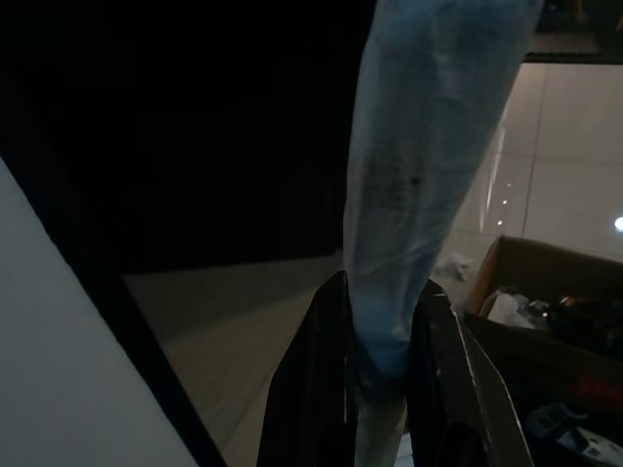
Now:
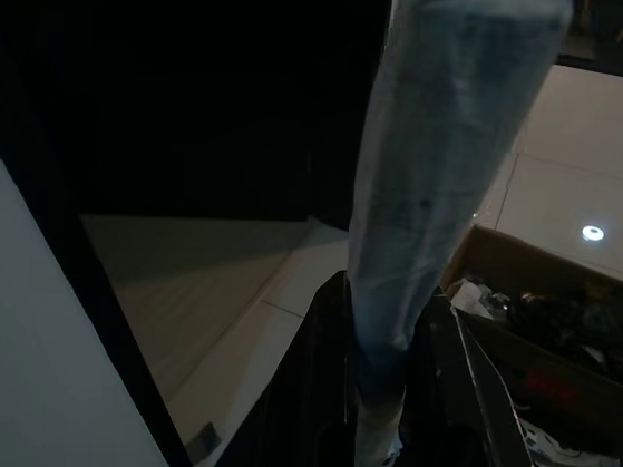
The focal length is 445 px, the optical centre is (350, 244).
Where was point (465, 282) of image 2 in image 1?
[499, 294]
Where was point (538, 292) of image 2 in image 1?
[577, 295]
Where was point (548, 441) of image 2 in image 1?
[614, 449]
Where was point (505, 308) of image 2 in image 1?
[545, 315]
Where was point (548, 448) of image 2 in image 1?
[615, 456]
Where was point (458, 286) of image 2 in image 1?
[493, 299]
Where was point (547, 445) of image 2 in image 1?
[613, 453]
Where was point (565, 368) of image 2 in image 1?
[617, 369]
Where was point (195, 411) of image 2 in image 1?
[249, 457]
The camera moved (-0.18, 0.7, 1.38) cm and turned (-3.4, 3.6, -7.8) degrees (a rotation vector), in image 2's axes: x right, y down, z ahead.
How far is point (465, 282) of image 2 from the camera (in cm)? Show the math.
Same point in image 1: (499, 294)
Lens distortion: small
Without the rotation = (499, 294) rotated by (3.4, -3.6, 7.8) degrees = (462, 284)
Parallax in x = 462 - 465 = -3 px, too small to triangulate
Estimated depth ~ 104.3 cm
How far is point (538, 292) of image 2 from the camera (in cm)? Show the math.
Same point in image 1: (577, 295)
Lens distortion: small
Without the rotation = (577, 295) rotated by (3.4, -3.6, 7.8) degrees = (535, 295)
Parallax in x = 535 - 538 = -3 px, too small to triangulate
Estimated depth ~ 105.2 cm
